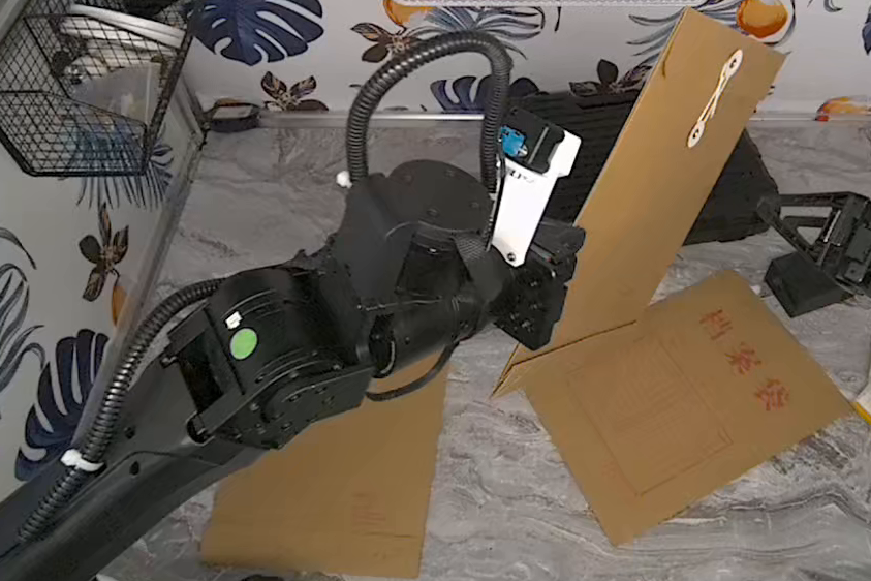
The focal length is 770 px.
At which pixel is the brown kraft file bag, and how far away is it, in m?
(355, 501), 0.861 m
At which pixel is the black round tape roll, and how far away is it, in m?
(226, 116), 1.220 m
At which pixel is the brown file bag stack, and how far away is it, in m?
(648, 414), 0.936 m
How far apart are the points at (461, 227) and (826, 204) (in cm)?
35.7
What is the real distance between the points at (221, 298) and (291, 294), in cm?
3.5
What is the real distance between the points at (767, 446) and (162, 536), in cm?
69.1
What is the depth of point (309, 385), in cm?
38.0
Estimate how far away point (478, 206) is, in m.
0.403
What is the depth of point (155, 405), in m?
0.392
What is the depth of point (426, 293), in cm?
40.6
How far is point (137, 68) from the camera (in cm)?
83.0
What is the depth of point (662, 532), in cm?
84.7
